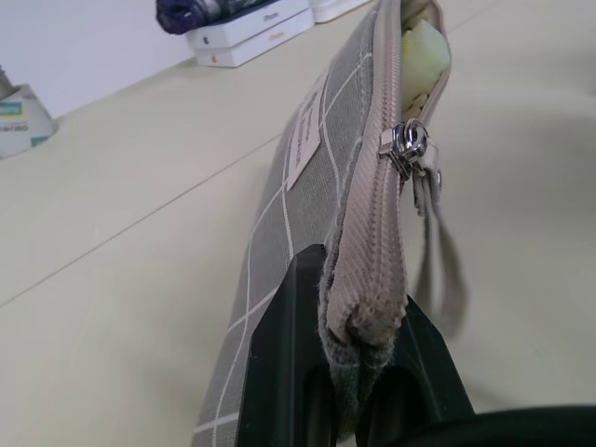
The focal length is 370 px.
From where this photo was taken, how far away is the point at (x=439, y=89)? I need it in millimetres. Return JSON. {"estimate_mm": 122}
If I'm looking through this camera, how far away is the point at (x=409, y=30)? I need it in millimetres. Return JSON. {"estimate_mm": 126}
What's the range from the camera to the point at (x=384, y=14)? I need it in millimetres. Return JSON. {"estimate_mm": 119}
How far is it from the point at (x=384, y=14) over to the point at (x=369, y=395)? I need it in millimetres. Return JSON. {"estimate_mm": 115}
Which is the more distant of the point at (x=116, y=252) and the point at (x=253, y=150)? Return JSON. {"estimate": "point at (x=253, y=150)"}
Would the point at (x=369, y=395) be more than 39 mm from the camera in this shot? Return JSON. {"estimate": true}
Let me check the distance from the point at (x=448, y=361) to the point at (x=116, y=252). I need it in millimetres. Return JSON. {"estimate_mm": 223}
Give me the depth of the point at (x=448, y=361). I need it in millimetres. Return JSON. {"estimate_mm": 61}
